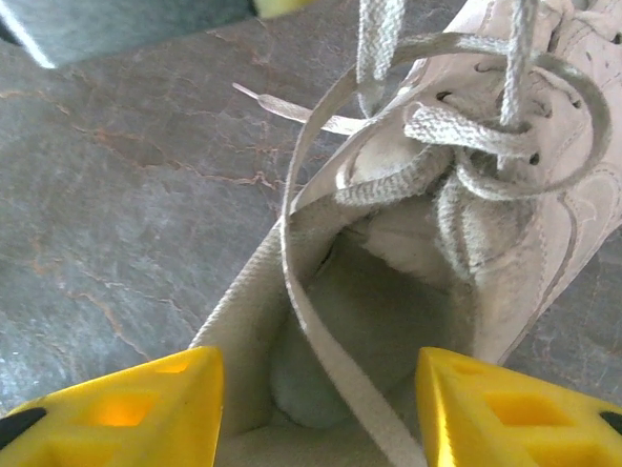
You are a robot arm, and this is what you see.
For the shoe near (449, 221), give the up-or-down offset from the gripper's boresight in the wrist image. [inches]
Answer: 1.2 up
Could you estimate how far the shoe near (449, 221) is from the camera? [inches] Leave out the unit.
Answer: 3.6
Is the gripper currently to the right of the shoe near (449, 221), so that it must move left? (yes/no)
Answer: No.
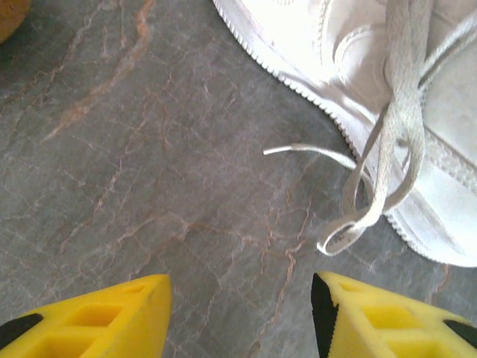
For the shoe near (368, 60), give the up-or-down offset from the gripper's boresight in the wrist image. [inches]
Answer: 2.5 up
Could you estimate how far the shoe near (368, 60) is from the camera? [inches] Leave out the unit.
Answer: 5.2
Is the gripper currently to the right of the shoe near (368, 60), so that it must move left? (yes/no)
Answer: No.
